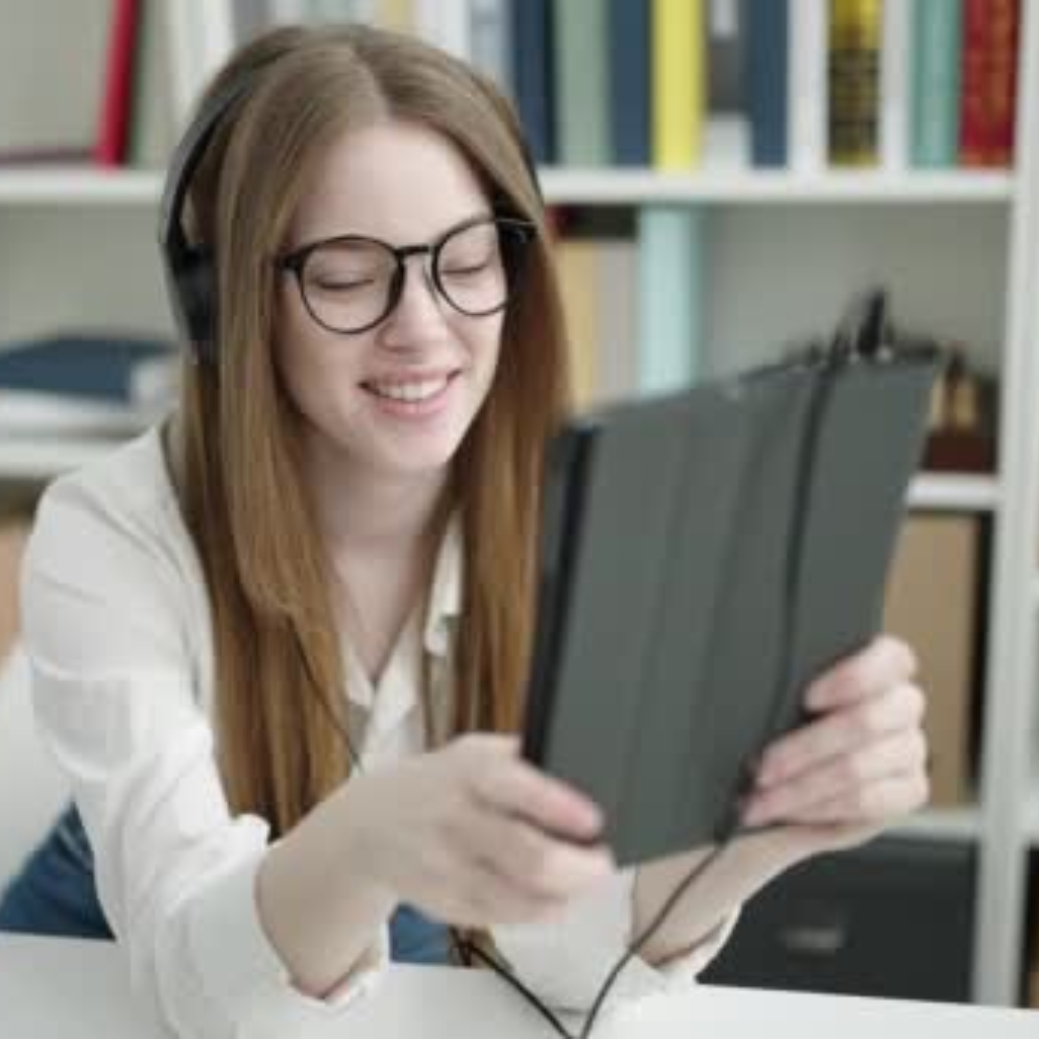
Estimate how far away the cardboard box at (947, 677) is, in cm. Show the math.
Edges: (942, 513), (935, 807)
Actual size ≈ 31.8 cm
Size in the image = √((942 - 935)² + (807 - 513)²) = 294 px
Focal length ≈ 1780 px
Depth = focal length · actual size / size in the image = 1780 · 31.8 / 294 = 192.5 cm
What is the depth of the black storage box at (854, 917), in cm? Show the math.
Edges: (704, 970), (971, 989)
Actual size ≈ 29.1 cm
Size in the image = √((971 - 704)² + (989 - 970)²) = 268 px
Depth = focal length · actual size / size in the image = 1780 · 29.1 / 268 = 193.3 cm
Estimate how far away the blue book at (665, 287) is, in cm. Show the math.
Edges: (668, 205), (668, 390)
Actual size ≈ 20.2 cm
Size in the image = 390 - 205 = 185 px
Depth = focal length · actual size / size in the image = 1780 · 20.2 / 185 = 194.4 cm
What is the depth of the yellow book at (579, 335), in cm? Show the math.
Edges: (568, 240), (587, 406)
Actual size ≈ 18.0 cm
Size in the image = √((587 - 568)² + (406 - 240)²) = 167 px
Depth = focal length · actual size / size in the image = 1780 · 18.0 / 167 = 191.9 cm
